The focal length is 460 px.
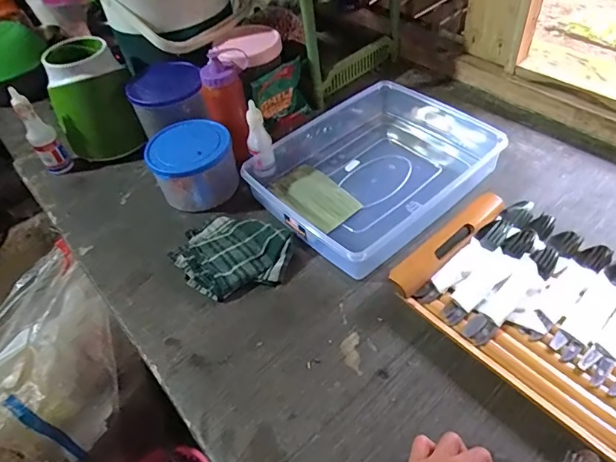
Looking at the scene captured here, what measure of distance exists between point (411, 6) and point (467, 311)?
802mm

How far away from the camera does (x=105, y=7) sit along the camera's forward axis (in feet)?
2.78

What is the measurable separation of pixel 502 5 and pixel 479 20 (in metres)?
0.06

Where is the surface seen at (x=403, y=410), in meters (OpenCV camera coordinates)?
(0.111, 0.207, 0.536)

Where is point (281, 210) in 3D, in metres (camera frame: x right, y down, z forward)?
(-0.042, -0.033, 0.726)

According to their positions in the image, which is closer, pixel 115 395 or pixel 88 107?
pixel 88 107

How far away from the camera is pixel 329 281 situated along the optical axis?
66.7 centimetres

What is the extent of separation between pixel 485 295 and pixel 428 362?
0.379ft

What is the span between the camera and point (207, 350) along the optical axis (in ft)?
2.02

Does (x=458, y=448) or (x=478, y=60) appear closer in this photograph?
(x=458, y=448)

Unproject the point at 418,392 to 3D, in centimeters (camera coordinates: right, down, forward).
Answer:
(13.1, 19.0, 54.6)

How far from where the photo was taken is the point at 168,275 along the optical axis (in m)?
0.70

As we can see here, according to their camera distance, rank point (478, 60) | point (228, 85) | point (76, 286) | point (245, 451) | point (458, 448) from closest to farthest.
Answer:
point (458, 448) → point (245, 451) → point (228, 85) → point (478, 60) → point (76, 286)

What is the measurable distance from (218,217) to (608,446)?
58.6 centimetres

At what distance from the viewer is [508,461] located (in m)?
0.49

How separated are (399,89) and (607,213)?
0.42 meters

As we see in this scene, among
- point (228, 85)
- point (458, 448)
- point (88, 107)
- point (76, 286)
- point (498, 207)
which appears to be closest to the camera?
point (458, 448)

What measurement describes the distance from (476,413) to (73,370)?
0.89 m

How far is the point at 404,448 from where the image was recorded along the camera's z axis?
20.04 inches

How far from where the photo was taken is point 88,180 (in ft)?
2.92

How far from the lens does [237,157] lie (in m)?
0.82

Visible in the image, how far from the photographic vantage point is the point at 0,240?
7.549 ft

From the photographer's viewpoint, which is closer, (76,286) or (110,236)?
(110,236)
